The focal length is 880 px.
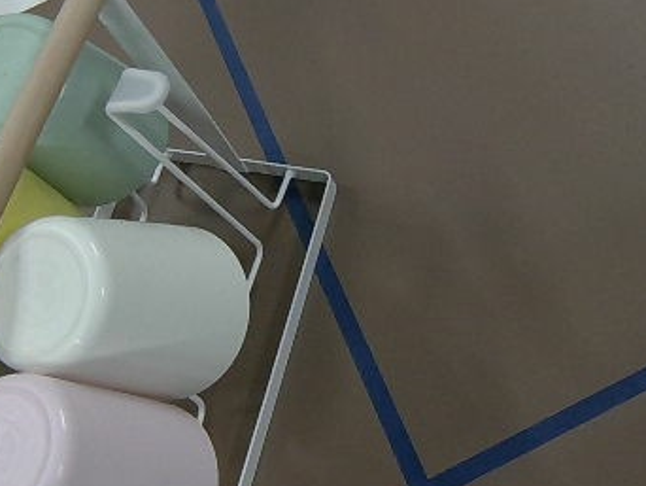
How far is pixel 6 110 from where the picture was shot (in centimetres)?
36.0

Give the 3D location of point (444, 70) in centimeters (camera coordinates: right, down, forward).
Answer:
(7.1, -10.1, 50.9)

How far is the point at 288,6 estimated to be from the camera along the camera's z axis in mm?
557

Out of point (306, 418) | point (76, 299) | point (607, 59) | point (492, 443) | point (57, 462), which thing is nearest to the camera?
point (57, 462)

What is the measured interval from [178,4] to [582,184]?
29.0cm

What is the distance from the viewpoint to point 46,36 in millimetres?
364

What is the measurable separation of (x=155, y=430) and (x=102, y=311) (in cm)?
4.9

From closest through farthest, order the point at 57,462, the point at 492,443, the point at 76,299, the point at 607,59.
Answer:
the point at 57,462 < the point at 76,299 < the point at 492,443 < the point at 607,59

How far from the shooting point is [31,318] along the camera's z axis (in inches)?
12.82

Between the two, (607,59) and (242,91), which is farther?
(242,91)

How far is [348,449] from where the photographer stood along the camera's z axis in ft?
1.445

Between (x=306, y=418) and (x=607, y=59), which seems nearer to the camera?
(x=306, y=418)

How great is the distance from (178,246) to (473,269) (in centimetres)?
16.9

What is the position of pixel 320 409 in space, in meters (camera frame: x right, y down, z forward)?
(-0.001, 0.083, 0.452)

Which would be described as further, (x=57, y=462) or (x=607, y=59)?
(x=607, y=59)

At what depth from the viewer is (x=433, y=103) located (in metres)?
0.502

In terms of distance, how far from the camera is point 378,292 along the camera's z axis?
1.534 ft

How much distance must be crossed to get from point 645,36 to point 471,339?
0.204m

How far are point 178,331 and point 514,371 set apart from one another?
175 mm

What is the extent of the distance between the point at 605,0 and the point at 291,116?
19.9 centimetres

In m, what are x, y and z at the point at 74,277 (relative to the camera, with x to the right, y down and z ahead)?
(-0.087, 0.012, 0.323)

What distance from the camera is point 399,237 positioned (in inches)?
18.74

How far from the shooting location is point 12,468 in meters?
0.303
